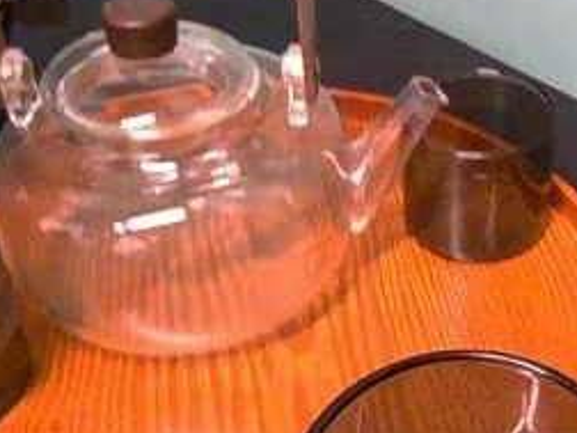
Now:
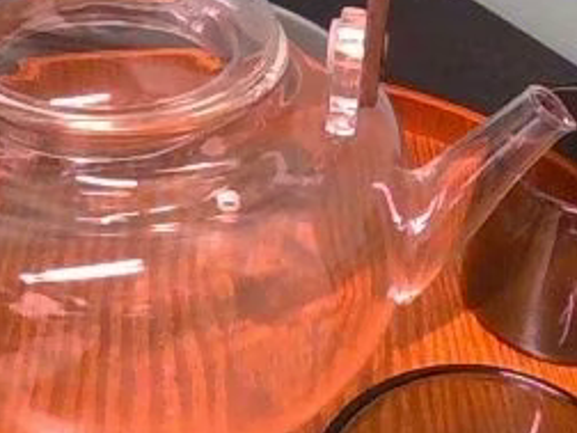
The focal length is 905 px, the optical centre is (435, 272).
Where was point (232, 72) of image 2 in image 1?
[226, 93]
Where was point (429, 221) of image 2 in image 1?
[364, 174]
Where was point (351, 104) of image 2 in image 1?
[301, 104]
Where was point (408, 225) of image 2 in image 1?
[350, 178]
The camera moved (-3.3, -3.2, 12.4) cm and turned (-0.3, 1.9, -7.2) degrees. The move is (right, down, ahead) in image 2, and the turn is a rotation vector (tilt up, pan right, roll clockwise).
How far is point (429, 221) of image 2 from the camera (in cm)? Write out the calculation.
In image 1: (364, 174)
Lens distortion: small
Corrected for the turn = (364, 174) rotated by (0.3, -1.9, 7.2) degrees = (347, 159)
Parallax in x = 347 - 429 = -82 px
Pixels from centre = 347 - 435 = -88 px
Depth = (focal length · move right - pixels from centre · move ahead) / parallax = (905 · (-3.3) - (-88) · 12.4) / (-82) = (-2986.5 - (-1091.2)) / (-82) = -1895.3 / (-82) = 23.1 cm
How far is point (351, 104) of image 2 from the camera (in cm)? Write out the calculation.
In image 1: (301, 104)
Lens distortion: small
Corrected for the turn = (301, 104) rotated by (0.3, -1.9, 7.2) degrees = (293, 81)
Parallax in x = 293 - 351 = -58 px
Pixels from centre = 293 - 435 = -142 px
Depth = (focal length · move right - pixels from centre · move ahead) / parallax = (905 · (-3.3) - (-142) · 12.4) / (-58) = (-2986.5 - (-1760.8)) / (-58) = -1225.7 / (-58) = 21.1 cm
